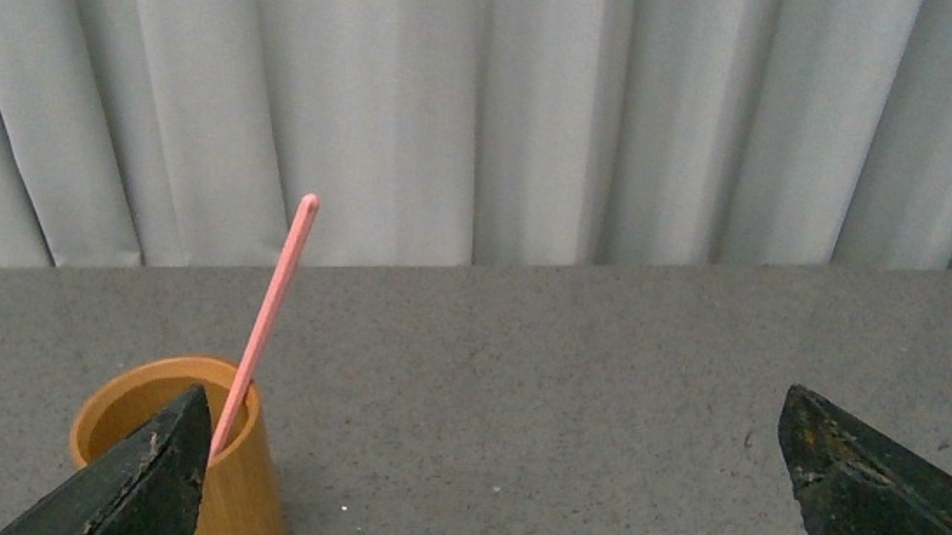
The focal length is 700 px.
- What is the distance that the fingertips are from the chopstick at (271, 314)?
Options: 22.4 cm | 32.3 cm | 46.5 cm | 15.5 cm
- 22.4 cm
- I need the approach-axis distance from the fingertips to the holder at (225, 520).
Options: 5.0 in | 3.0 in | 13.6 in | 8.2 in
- 5.0 in
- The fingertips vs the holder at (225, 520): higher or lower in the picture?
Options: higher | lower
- higher
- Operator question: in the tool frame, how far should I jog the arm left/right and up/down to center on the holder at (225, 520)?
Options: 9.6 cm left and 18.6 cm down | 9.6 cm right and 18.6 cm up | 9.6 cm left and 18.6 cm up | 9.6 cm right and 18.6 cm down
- 9.6 cm left and 18.6 cm down
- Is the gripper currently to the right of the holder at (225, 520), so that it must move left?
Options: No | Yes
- Yes
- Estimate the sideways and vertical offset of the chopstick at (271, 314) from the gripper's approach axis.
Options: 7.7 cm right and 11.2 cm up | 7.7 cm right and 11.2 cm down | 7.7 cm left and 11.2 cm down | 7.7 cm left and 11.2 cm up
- 7.7 cm left and 11.2 cm down
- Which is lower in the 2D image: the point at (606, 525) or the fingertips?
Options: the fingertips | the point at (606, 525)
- the point at (606, 525)
